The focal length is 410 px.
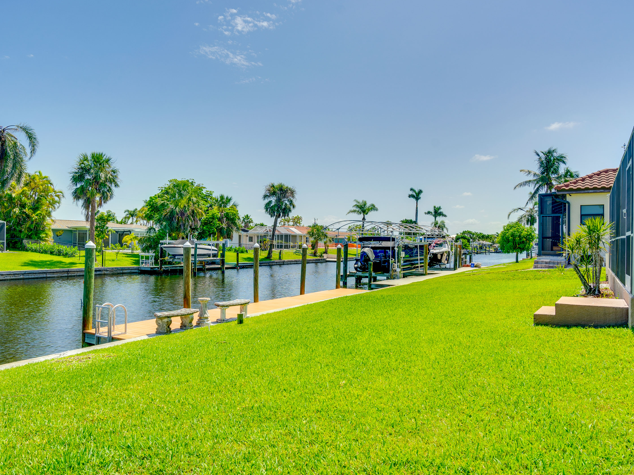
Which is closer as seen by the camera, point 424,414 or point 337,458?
point 337,458

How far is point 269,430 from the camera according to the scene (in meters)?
3.77

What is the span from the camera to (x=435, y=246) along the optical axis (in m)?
36.8

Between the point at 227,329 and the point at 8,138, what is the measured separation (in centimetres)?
3298

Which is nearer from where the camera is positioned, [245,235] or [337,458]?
[337,458]

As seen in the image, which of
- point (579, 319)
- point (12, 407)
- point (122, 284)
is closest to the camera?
point (12, 407)

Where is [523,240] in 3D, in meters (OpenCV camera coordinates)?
(17.66, 0.33, 36.82)

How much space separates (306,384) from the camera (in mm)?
4994

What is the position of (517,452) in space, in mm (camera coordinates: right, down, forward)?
(1523, 1653, 3275)

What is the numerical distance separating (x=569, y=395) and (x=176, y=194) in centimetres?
4277

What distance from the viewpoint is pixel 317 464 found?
320 cm

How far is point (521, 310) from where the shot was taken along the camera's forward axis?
9014 millimetres

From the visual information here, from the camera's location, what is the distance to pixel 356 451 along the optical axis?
3371 mm

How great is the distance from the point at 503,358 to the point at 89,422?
502 centimetres

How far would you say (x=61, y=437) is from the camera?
3754mm

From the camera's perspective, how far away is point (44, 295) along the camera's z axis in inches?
837

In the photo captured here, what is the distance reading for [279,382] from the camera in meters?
5.11

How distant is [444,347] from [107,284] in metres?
26.9

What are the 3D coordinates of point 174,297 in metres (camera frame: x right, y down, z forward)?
(-7.89, 3.34, 22.07)

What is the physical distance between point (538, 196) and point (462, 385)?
802 inches

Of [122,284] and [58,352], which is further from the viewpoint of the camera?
[122,284]

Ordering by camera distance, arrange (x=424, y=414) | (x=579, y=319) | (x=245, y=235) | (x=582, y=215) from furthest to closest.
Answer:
(x=245, y=235) → (x=582, y=215) → (x=579, y=319) → (x=424, y=414)

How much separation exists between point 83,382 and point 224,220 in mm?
49578
